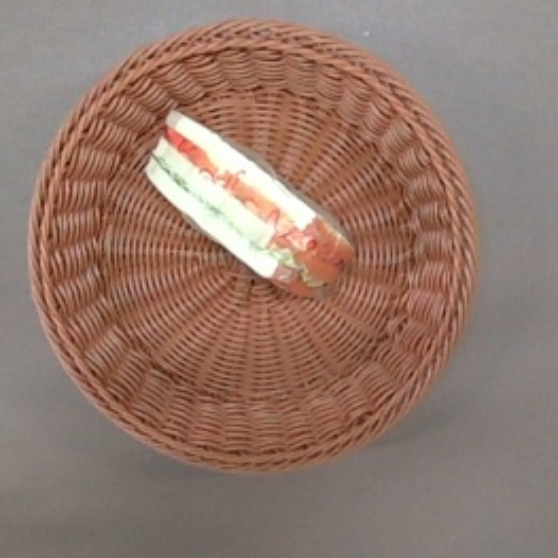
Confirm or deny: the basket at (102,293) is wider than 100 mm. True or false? True
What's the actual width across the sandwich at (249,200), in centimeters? It's about 5.0 cm across.
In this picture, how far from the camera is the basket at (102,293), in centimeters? About 58.3 cm from the camera.
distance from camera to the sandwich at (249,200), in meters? Estimated at 0.476 m.
